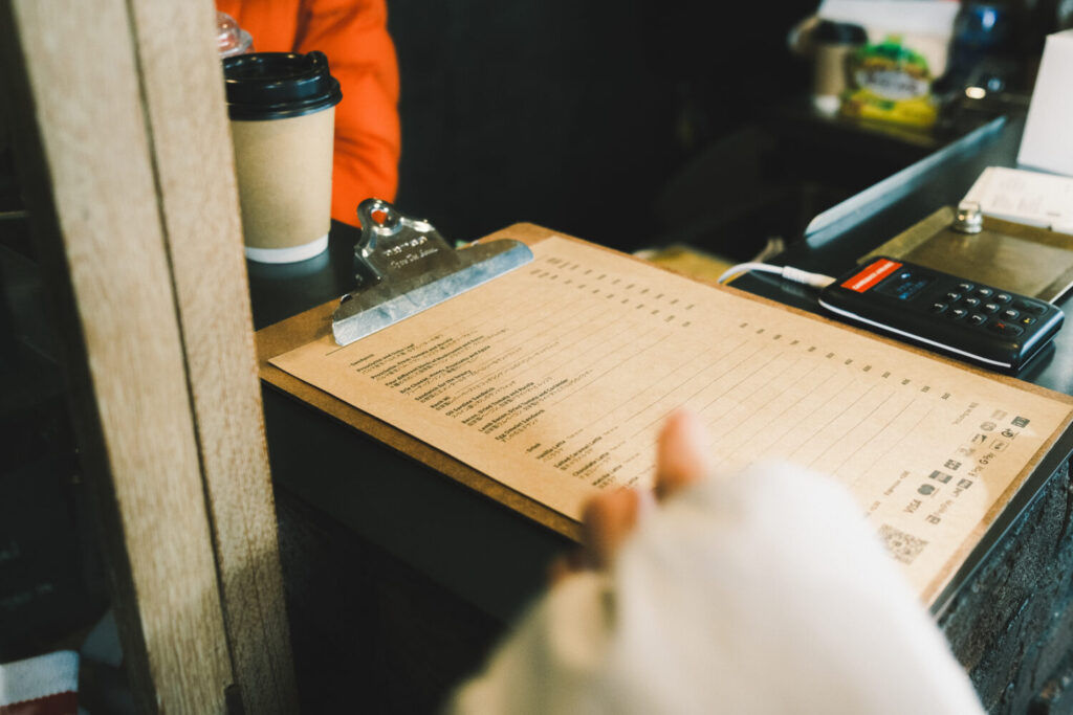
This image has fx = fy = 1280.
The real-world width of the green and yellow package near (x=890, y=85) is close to fifteen centimetres.
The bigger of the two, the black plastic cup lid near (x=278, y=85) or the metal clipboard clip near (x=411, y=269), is the metal clipboard clip.
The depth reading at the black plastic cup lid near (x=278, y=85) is ninety-one centimetres.
